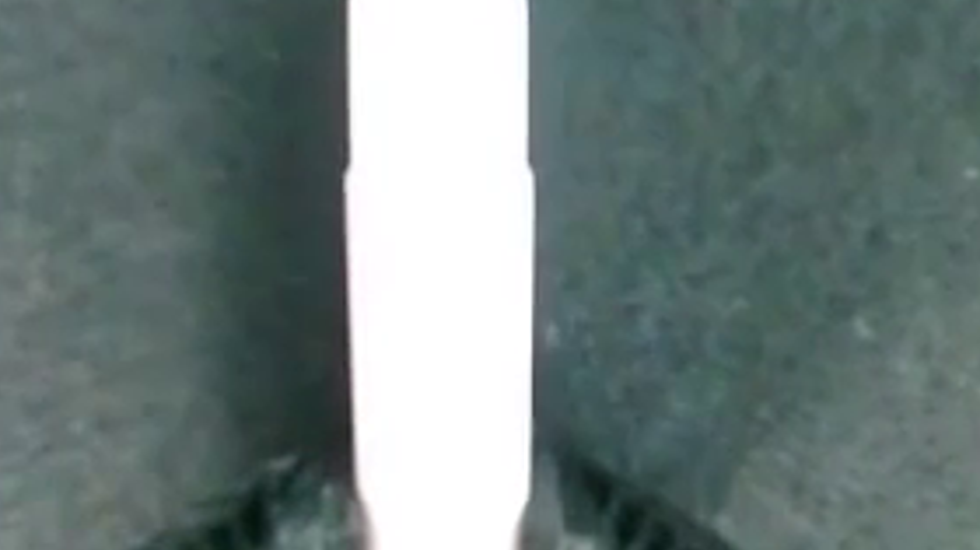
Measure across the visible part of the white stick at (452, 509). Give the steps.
Physical size ≈ 1.3 cm
Edges: (365, 509), (523, 509)
Size in pixels = 523 − 365 = 158 px
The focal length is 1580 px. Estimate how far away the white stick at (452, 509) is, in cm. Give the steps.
Distance from the camera = focal length × physical size / size in pixels = 1580 × 1.3 / 158 = 13.0 cm
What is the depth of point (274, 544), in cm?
11.7
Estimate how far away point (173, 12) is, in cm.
12.4
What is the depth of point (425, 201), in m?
0.13
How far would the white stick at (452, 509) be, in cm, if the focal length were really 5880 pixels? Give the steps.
Distance from the camera = focal length × physical size / size in pixels = 5880 × 1.3 / 158 = 48.4 cm
